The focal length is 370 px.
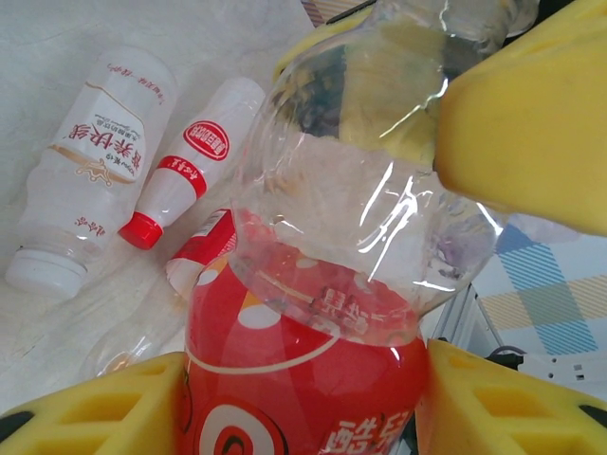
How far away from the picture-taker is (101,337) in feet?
0.896

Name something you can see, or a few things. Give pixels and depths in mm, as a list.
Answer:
- red-labelled bottle [303,378]: 64 mm

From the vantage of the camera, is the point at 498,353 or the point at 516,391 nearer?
the point at 516,391

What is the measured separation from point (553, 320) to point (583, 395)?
81.1 cm

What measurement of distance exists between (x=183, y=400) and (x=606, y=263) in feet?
2.546

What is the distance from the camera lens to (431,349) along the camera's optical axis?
0.086 meters

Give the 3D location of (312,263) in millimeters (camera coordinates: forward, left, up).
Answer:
(75, -3, -7)

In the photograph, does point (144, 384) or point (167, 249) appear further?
point (167, 249)

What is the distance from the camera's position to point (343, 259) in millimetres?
75

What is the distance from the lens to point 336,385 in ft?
0.210

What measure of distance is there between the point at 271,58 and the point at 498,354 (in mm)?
526

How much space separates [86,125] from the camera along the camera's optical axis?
0.249m

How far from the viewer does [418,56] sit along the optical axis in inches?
2.80

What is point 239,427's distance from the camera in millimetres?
66

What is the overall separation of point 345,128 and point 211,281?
0.041 meters

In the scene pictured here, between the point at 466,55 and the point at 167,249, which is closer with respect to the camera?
the point at 466,55

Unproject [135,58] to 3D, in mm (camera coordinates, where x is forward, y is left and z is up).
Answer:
(288, 127, 133)

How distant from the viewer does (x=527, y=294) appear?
2.409ft
